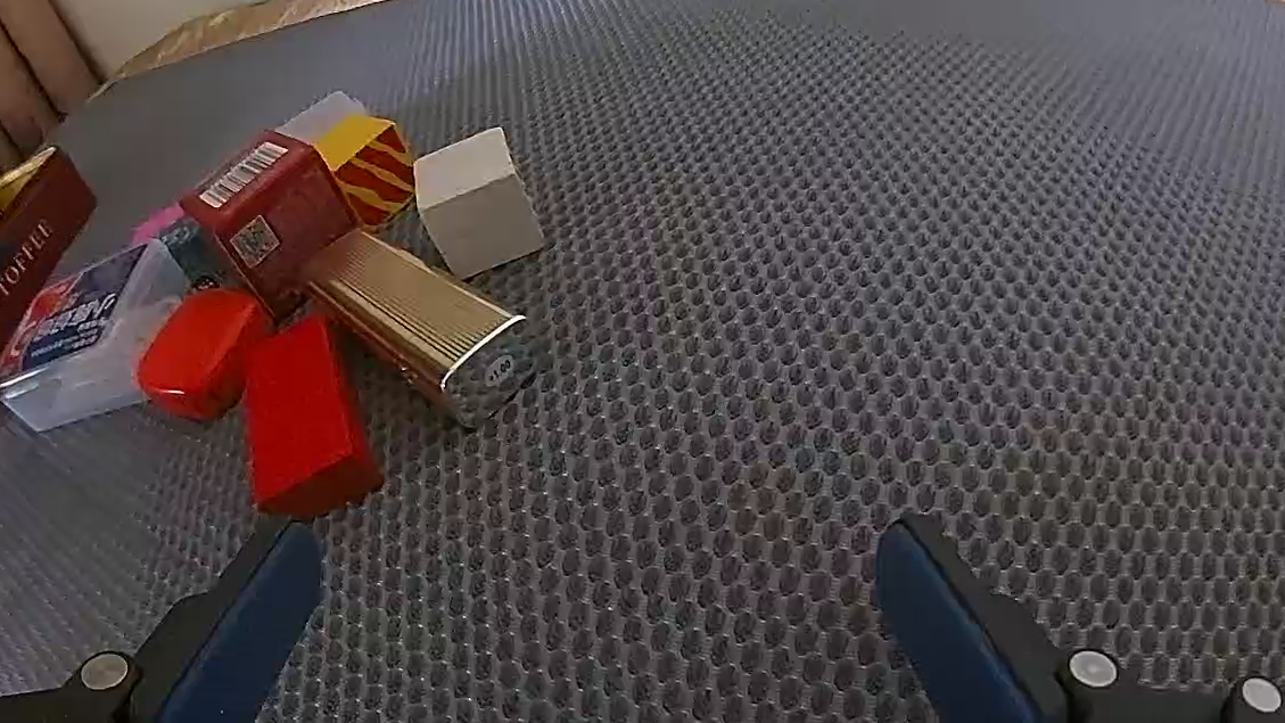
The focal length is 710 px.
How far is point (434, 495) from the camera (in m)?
0.182
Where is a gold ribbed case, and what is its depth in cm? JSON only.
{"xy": [459, 347], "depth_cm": 18.3}
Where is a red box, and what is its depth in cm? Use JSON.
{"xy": [269, 210], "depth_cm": 22.4}
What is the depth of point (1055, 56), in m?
0.239
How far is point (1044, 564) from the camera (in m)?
0.128
